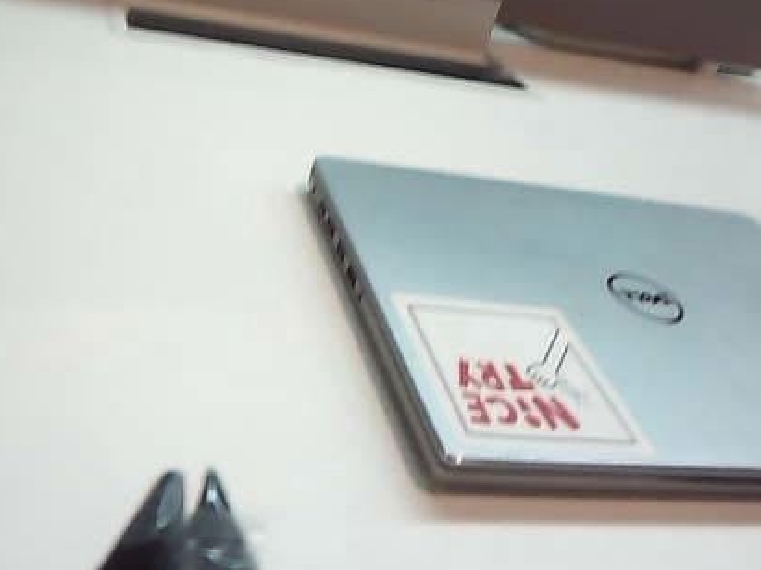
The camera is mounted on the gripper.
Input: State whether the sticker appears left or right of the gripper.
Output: Right
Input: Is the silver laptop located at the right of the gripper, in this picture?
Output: Yes
